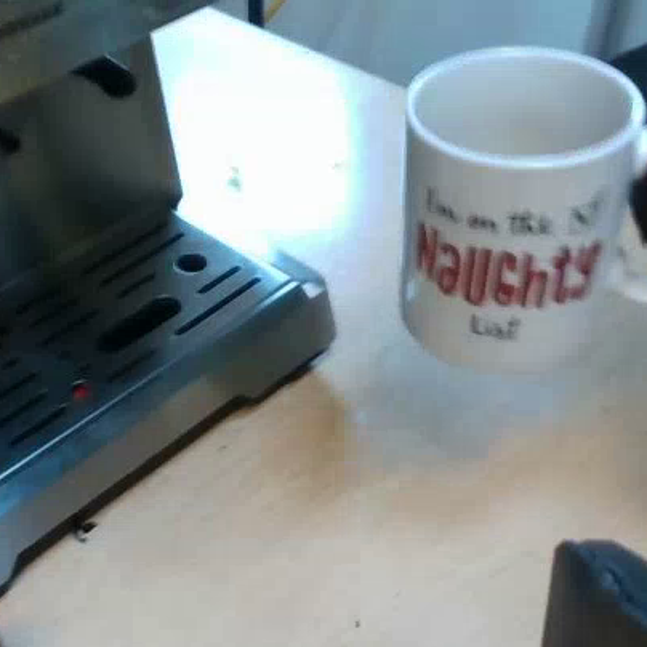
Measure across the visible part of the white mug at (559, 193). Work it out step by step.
Physical span ≈ 11.8 cm
Edges: (559, 52), (559, 361)
Apparent span = 361 − 52 = 309 px
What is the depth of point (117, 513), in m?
0.505
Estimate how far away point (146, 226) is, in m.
0.587
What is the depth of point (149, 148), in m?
0.572
